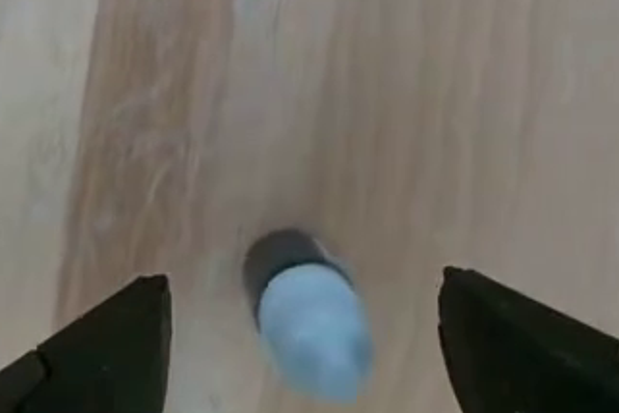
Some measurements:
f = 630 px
(1) How close are the fingertips to the pale cap at (307,321), distance-wise? (in millimeters)
Solution: 17 mm
